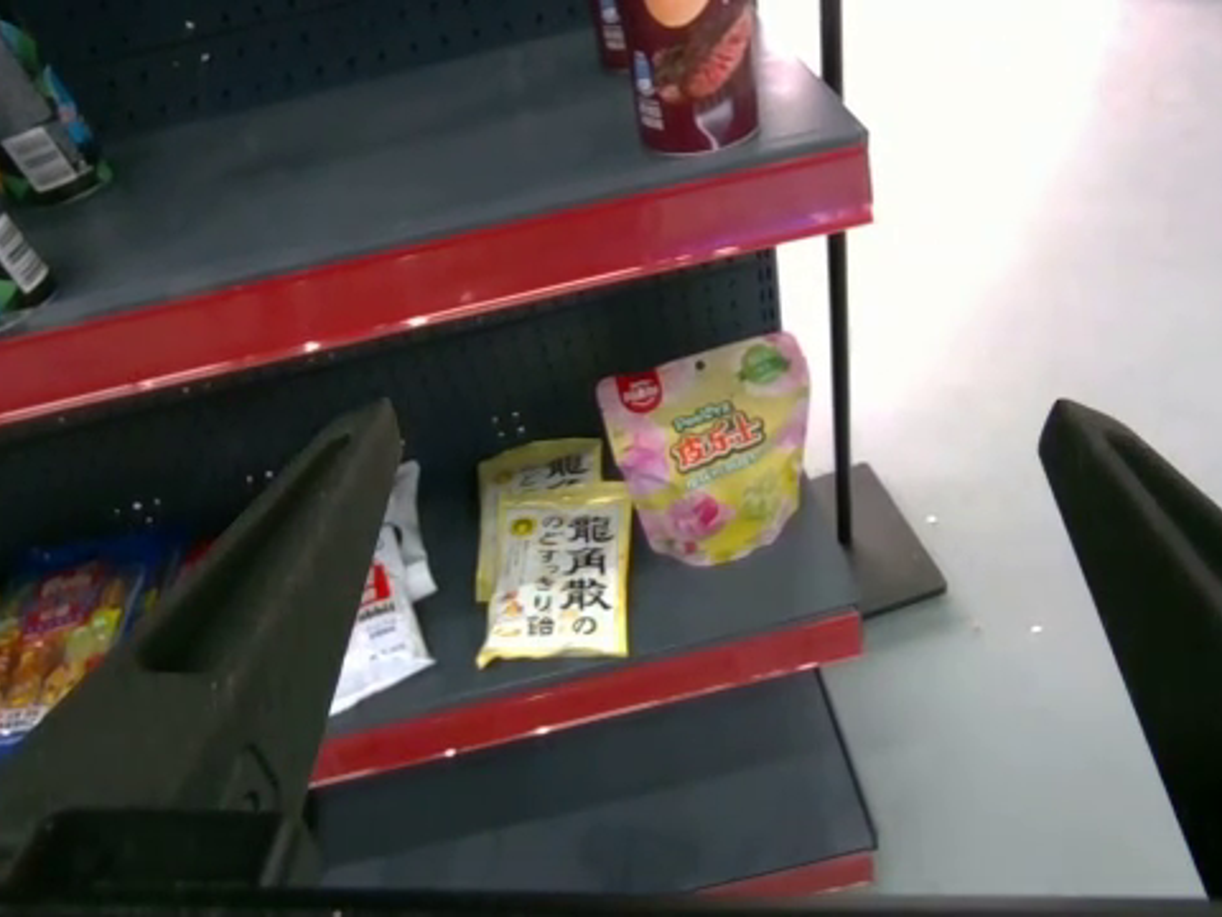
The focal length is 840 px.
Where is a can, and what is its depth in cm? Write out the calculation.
Position in the image: (691, 36)
Edge pixels: (632, 76), (754, 76)
Apparent size = 754 - 632 = 122 px
Actual size ≈ 6.1 cm
Distance from the camera = focal length * actual size / apparent size = 840 * 6.1 / 122 = 42.0 cm
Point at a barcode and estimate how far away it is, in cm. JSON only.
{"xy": [6, 243], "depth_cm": 41.1}
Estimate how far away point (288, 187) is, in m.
0.499
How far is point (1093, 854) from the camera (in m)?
1.078
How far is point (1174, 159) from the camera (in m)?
2.068
